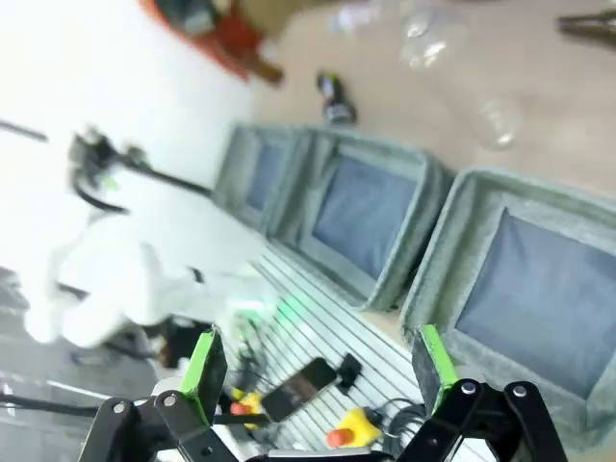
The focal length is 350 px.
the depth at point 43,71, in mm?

891 millimeters or so.

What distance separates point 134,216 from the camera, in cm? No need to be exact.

137 centimeters from the camera.

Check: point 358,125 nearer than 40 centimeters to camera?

no

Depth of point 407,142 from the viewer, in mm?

Its depth is about 541 millimeters.

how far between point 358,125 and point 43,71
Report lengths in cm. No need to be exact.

It's about 115 centimeters.

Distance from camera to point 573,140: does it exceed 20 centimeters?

yes

